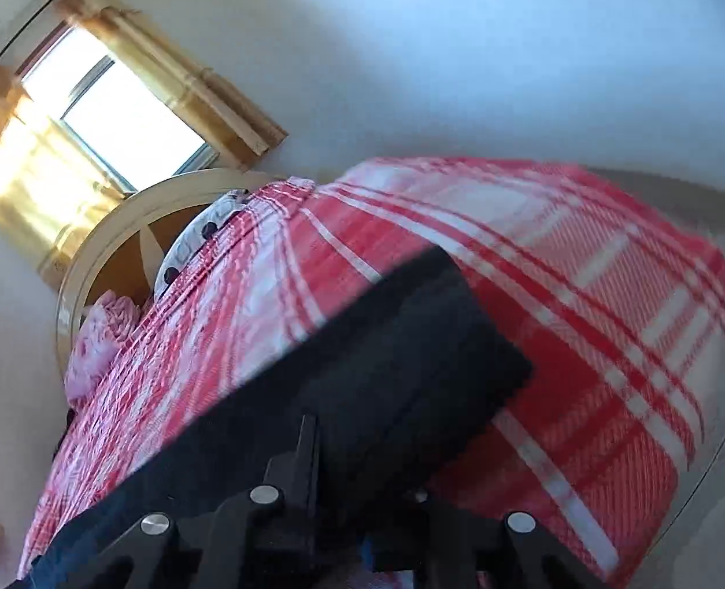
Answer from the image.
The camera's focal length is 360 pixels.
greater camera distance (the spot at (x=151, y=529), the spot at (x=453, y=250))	The spot at (x=453, y=250).
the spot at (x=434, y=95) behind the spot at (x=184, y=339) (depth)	0.8 m.
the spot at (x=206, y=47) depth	1.5 m.
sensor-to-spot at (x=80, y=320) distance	1.6 m.
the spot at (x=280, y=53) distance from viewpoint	1.7 m.
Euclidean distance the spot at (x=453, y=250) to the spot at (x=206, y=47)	2.1 m.
